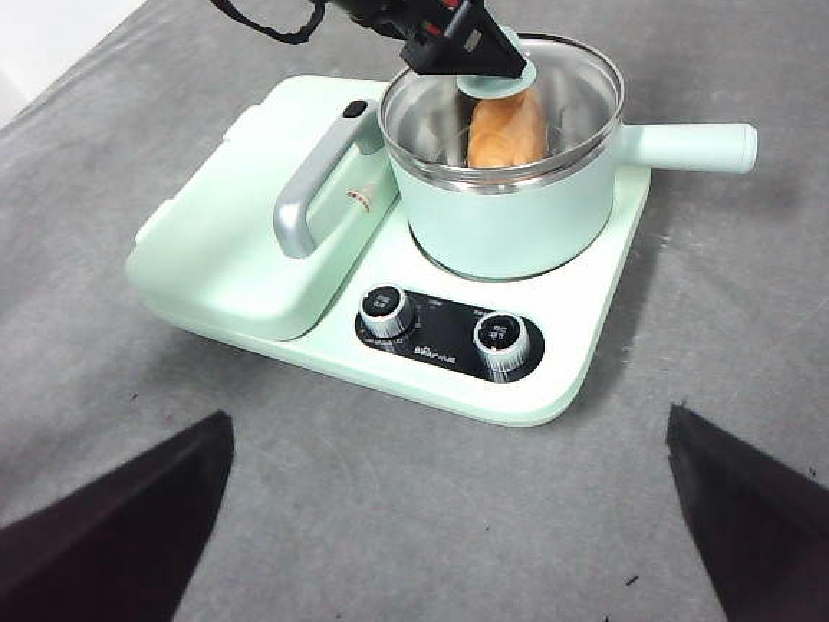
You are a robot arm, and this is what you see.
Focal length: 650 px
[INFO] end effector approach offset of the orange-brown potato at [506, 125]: 316 millimetres
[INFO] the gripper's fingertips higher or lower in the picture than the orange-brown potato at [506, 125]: lower
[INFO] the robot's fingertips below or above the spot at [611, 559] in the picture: above
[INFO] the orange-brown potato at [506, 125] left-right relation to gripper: right
